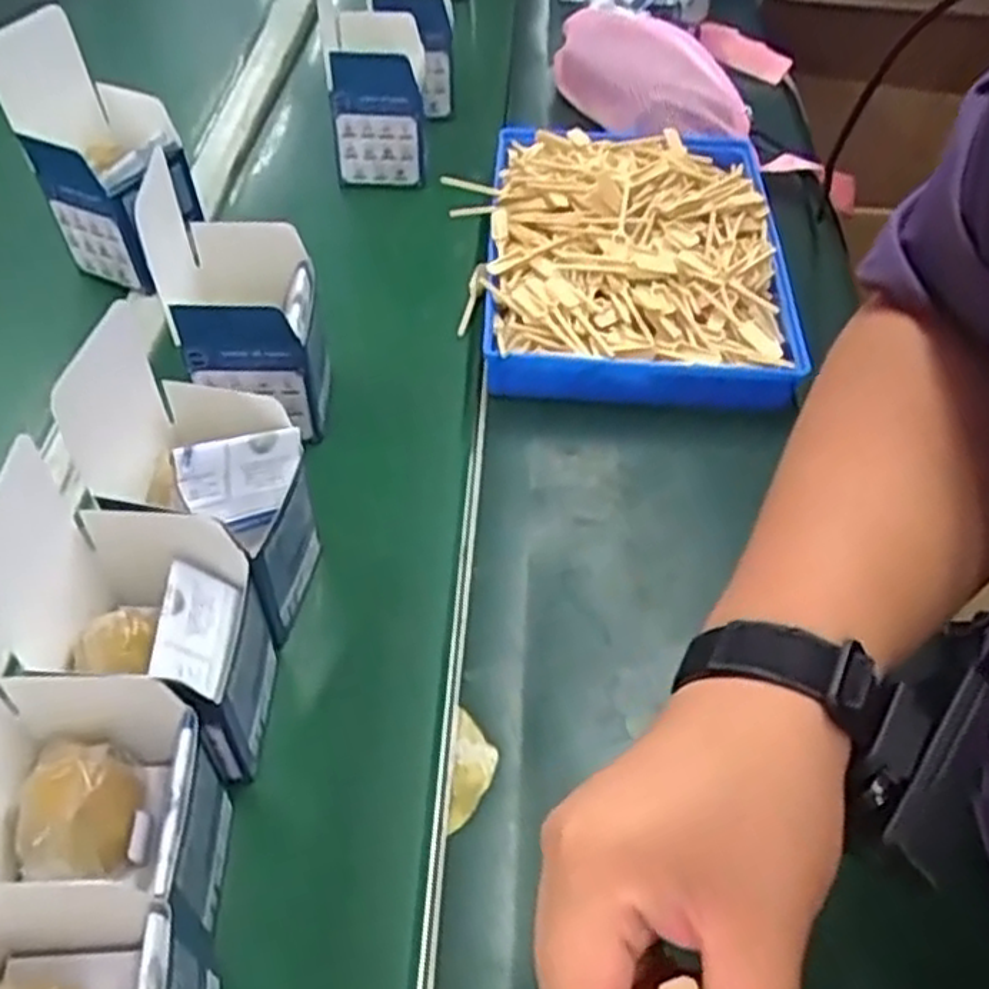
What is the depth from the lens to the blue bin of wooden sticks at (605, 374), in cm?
75.2
